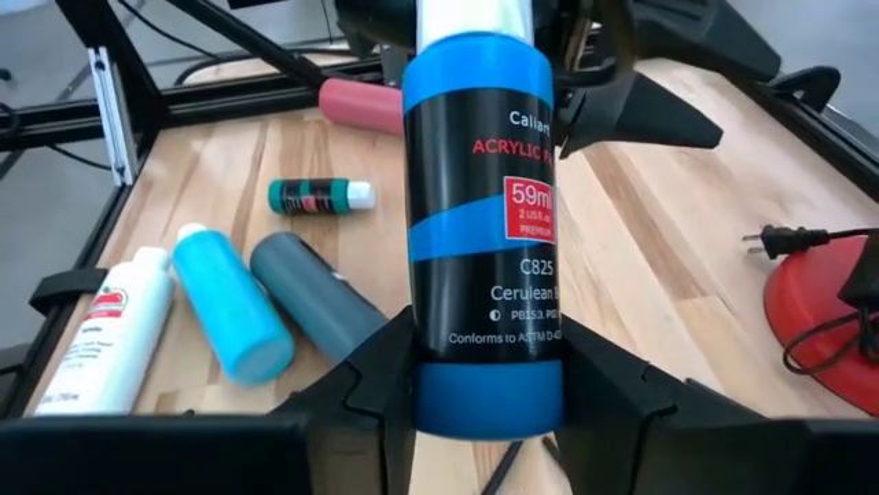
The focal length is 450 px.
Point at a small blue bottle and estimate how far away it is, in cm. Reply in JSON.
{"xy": [245, 330], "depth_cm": 30.6}
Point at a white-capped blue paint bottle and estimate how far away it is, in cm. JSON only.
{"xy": [477, 77], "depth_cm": 8.7}
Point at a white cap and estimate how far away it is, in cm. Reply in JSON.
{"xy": [361, 191], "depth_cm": 42.4}
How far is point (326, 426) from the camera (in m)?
0.041
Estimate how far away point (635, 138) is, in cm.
23.7
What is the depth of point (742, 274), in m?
0.363
